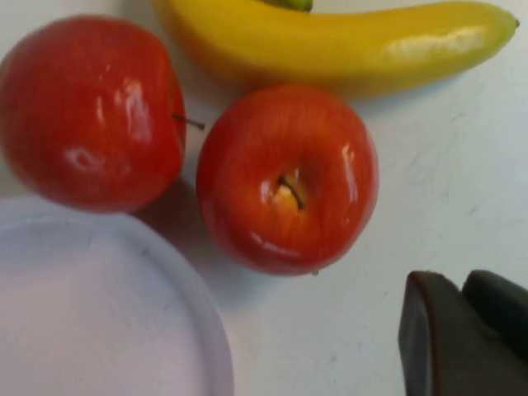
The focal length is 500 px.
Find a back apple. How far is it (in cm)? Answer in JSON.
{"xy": [286, 177], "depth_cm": 19.7}
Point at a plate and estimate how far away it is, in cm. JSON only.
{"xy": [109, 315], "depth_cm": 26.1}
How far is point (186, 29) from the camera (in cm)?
22.7
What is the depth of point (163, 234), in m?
0.261
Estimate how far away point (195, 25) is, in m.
0.223
